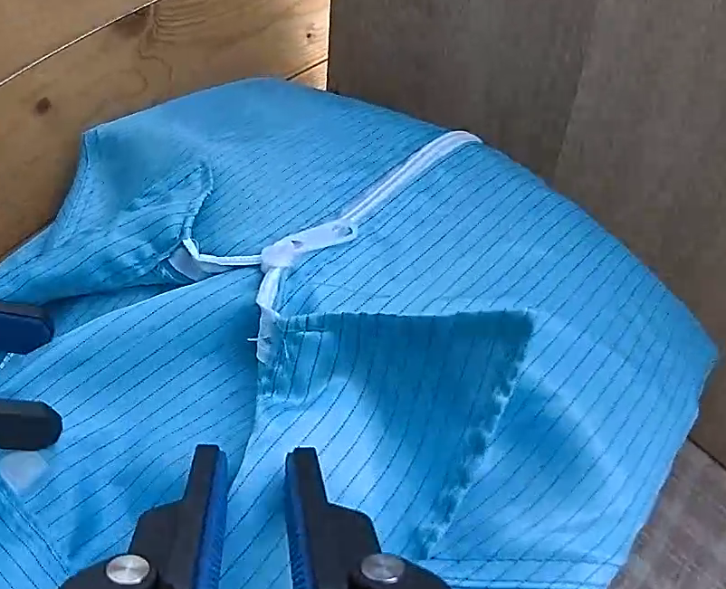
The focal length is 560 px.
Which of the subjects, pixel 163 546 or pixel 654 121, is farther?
pixel 654 121

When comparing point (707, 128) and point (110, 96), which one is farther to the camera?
point (110, 96)

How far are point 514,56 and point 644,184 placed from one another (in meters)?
0.10

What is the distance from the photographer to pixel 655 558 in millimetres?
271

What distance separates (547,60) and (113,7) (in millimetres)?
262

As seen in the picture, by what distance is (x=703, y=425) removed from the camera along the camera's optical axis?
0.985ft

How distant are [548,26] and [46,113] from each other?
30.0cm

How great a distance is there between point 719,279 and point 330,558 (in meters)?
0.27

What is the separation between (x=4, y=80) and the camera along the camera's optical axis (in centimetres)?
26.1

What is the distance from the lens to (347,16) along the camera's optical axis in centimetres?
37.0

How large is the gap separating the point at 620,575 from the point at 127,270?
1.009ft

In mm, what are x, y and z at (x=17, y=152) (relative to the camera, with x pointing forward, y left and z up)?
(285, 208, 91)

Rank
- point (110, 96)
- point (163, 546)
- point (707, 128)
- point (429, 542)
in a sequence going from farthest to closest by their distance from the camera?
point (110, 96) → point (707, 128) → point (429, 542) → point (163, 546)

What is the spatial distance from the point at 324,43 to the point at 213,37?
0.349 ft

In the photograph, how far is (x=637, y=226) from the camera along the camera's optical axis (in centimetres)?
29.0

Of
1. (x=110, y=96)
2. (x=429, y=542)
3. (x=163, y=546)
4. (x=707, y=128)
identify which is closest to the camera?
(x=163, y=546)

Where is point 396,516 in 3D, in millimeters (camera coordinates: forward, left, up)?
(150, -11, -63)

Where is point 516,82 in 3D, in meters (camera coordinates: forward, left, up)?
(0.306, -0.095, 0.124)

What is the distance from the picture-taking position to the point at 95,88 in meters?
0.31

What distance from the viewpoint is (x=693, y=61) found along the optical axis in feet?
0.72

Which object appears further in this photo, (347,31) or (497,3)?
(347,31)

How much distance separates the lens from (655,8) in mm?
220

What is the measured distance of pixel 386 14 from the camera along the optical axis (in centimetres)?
34.5
